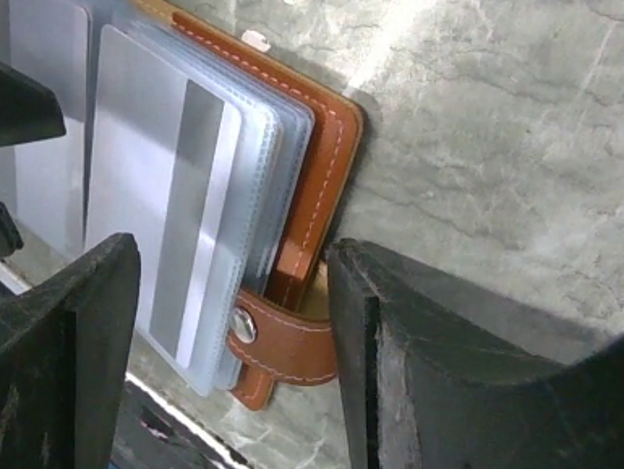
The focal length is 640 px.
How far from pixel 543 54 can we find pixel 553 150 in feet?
0.057

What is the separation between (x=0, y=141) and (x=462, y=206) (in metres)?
0.129

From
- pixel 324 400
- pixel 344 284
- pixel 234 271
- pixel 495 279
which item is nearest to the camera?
pixel 344 284

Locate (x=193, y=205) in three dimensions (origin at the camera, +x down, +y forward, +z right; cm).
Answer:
(-0.7, 15.8, -3.0)

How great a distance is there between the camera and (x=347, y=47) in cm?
13.4

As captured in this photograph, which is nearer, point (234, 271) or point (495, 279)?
point (495, 279)

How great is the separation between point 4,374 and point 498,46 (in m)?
0.097

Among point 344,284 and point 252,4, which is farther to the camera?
point 252,4

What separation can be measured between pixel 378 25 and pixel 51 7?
0.096 metres

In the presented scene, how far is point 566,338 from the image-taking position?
5.21 inches

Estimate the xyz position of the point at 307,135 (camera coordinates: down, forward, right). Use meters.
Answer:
(-0.022, 0.138, -0.001)

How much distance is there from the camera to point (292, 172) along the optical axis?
142 millimetres

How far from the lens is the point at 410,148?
135 millimetres

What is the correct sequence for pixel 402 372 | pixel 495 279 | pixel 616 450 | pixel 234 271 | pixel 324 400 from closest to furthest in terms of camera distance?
1. pixel 616 450
2. pixel 402 372
3. pixel 495 279
4. pixel 234 271
5. pixel 324 400

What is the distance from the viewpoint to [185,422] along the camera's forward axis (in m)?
0.227

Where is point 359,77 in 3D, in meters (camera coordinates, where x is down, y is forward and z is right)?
(-0.034, 0.135, 0.010)

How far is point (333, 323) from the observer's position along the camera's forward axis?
0.350 feet

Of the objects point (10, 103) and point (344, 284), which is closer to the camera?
point (344, 284)

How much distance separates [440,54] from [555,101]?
2.3 centimetres

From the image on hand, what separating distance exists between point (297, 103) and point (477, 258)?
0.050 m

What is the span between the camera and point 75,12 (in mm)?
161

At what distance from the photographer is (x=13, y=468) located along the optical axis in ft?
0.217

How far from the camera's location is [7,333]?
8.7 cm
